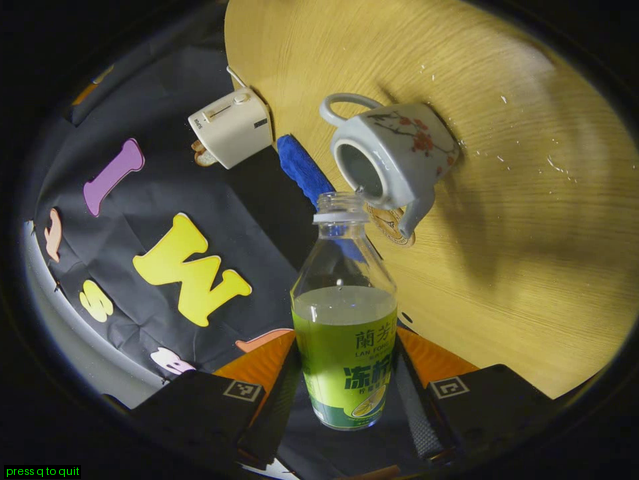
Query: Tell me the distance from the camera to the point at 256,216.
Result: 0.559 m
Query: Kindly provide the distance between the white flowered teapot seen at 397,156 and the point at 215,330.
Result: 0.779 m
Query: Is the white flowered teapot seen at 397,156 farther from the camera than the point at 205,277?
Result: no
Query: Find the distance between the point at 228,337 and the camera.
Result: 0.630 m
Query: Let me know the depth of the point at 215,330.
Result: 0.616 m
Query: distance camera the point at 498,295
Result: 0.148 m
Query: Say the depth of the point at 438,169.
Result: 0.092 m
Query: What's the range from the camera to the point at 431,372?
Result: 0.069 m
